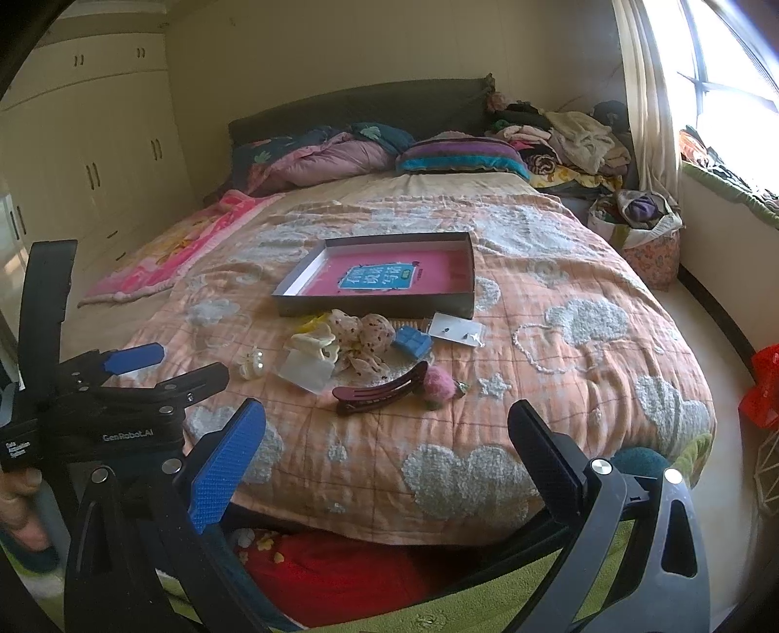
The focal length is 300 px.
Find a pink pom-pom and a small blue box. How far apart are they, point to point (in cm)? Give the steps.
Pink pom-pom: pixel (439, 385), depth ≈ 28.8 cm
Small blue box: pixel (412, 341), depth ≈ 35.1 cm
Gap across the image ≈ 4.5 cm
Depth gap = 35.1 - 28.8 = 6.3 cm
Straight-line distance = √(gap across the image² + depth gap²) = √(4.5² + 6.3²) = 7.7 cm
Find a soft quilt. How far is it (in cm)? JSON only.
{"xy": [580, 339], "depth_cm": 33.9}
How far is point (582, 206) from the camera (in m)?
1.43
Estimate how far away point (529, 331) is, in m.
0.36
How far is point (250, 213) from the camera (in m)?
1.10
